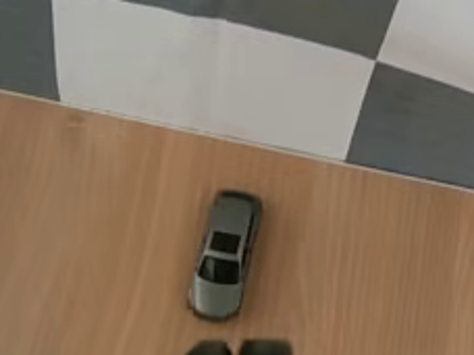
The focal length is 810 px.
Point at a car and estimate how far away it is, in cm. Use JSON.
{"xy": [235, 210], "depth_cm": 40.6}
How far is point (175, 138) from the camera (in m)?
0.44
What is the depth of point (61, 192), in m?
0.42
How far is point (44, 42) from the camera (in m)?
0.40
